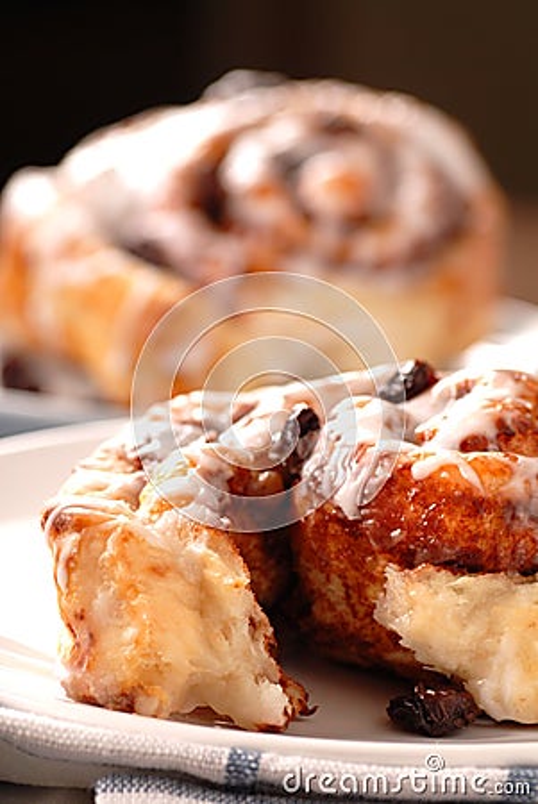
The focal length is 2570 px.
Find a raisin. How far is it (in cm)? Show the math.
Location: (433, 708)
Opposite edges: (386, 710), (476, 706)
Apparent span = √((476 - 386)² + (710 - 706)²) = 90 px
Physical span ≈ 1.4 cm
Distance = focal length × physical span / apparent span = 2570 × 1.4 / 90 = 40.0 cm
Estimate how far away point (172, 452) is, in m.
0.436
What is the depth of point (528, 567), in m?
0.414
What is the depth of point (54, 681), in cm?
41.5
